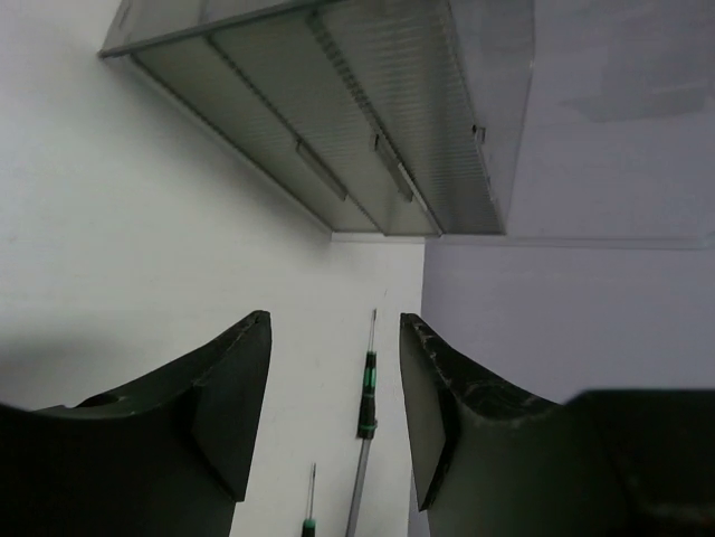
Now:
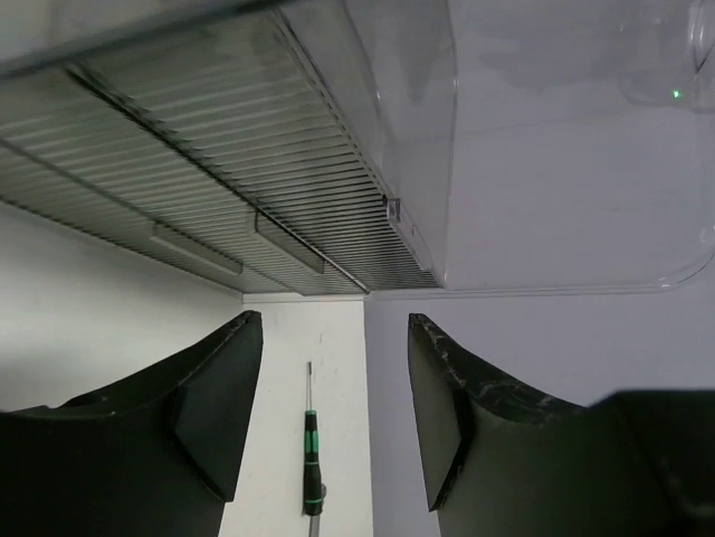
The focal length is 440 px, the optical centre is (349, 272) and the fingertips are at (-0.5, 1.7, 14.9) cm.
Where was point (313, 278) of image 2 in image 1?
[399, 214]
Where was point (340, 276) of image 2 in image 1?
[421, 215]
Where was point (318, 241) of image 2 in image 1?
[416, 173]
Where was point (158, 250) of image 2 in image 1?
[288, 172]
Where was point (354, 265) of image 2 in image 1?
[437, 203]
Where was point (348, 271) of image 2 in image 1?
[429, 209]
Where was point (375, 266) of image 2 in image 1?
[453, 206]
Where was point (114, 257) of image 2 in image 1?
[251, 179]
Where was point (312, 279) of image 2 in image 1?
[397, 215]
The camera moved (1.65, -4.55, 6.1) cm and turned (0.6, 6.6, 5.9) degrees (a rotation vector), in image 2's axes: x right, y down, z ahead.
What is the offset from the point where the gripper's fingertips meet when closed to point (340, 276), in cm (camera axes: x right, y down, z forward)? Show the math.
Match in image 1: (421, 215)
Lens distortion: small
With the camera's turn undone = (421, 215) rotated by (-0.6, -6.6, -5.9) degrees = (364, 216)
Parallax in y = 216 − 276 = -60 px
Pixels from centre = 216 − 272 = -56 px
Depth = (focal length × move down − pixels from centre × move ahead) ÷ parallax = (440 × (-4.55) − (-56) × 6.1) ÷ (-60) = (-2002 − (-341.6)) ÷ (-60) = -1660.4 ÷ (-60) = 27.7 cm
Right of the camera = (x − centre x) × depth ÷ focal length = (340 − 349) × 27.7 ÷ 440 = -0.6 cm
Down from the camera = (y − centre y) × depth ÷ focal length = (276 − 272) × 27.7 ÷ 440 = 0.3 cm
Offset = (right, down, depth) − fingertips = (-0.6, 0.3, 27.7) − (-0.5, 1.7, 14.9) = (-0.1, -1.4, 12.8) cm
Between the fingers? no
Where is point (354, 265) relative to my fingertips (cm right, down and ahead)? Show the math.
Match in image 1: (437, 203)
Lens distortion: small
With the camera's turn undone = (437, 203) rotated by (-0.6, -6.6, -5.9) degrees = (378, 203)
Parallax in y = 203 − 265 = -62 px
Pixels from centre = 203 − 272 = -69 px
Depth = (focal length × move down − pixels from centre × move ahead) ÷ parallax = (440 × (-4.55) − (-69) × 6.1) ÷ (-62) = (-2002 − (-420.9)) ÷ (-62) = -1581.1 ÷ (-62) = 25.5 cm
Right of the camera = (x − centre x) × depth ÷ focal length = (354 − 349) × 25.5 ÷ 440 = 0.3 cm
Down from the camera = (y − centre y) × depth ÷ focal length = (265 − 272) × 25.5 ÷ 440 = -0.4 cm
Offset = (right, down, depth) − fingertips = (0.3, -0.4, 25.5) − (-0.5, 1.7, 14.9) = (0.8, -2.1, 10.6) cm
Between the fingers? no
